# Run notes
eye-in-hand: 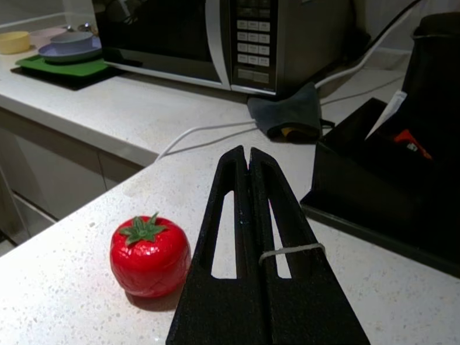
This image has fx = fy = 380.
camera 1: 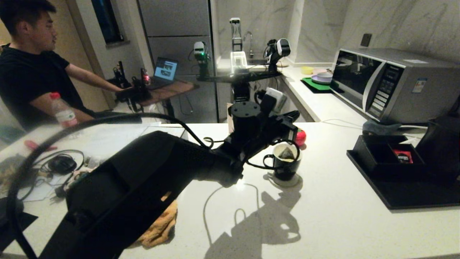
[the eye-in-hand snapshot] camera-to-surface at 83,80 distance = 0.898 meters.
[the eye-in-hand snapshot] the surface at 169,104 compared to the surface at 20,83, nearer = The surface at 169,104.
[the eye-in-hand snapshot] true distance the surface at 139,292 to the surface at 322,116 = 0.481 meters.
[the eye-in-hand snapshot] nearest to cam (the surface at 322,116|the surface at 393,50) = The surface at 322,116.
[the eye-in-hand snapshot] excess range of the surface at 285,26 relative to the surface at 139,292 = 0.293 meters.
